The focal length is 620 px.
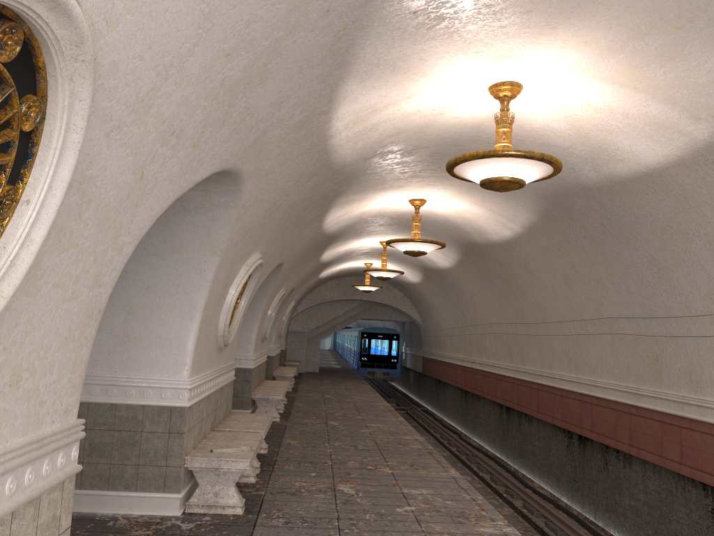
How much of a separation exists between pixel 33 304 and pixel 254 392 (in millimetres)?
9787

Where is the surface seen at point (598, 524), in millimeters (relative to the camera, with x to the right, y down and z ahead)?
(3729, 3955, 9544)

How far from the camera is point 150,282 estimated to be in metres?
5.70

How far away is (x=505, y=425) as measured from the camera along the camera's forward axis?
47.1ft

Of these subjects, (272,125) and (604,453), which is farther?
(604,453)

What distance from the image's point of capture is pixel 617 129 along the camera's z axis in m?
5.85

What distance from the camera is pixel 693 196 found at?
5994 mm

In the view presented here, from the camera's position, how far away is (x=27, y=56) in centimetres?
187

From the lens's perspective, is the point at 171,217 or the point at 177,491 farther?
the point at 177,491

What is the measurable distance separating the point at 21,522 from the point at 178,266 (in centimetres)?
331

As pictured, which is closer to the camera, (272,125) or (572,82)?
(272,125)

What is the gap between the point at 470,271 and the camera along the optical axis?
14285 mm

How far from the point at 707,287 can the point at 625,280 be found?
5.21 ft

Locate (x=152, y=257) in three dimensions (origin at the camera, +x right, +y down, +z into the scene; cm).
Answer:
(-185, -10, 558)

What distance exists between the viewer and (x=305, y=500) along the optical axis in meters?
6.38

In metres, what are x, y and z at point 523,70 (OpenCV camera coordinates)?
(1.40, -1.66, 5.20)

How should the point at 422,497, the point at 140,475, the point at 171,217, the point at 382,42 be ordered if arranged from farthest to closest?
1. the point at 422,497
2. the point at 140,475
3. the point at 171,217
4. the point at 382,42

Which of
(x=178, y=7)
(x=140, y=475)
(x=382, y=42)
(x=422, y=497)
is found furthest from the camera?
(x=422, y=497)

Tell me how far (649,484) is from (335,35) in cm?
739

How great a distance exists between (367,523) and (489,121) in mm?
4162

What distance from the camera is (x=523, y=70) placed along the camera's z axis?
521 cm

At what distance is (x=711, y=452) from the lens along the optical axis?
22.4 ft

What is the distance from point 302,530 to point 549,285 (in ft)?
22.2
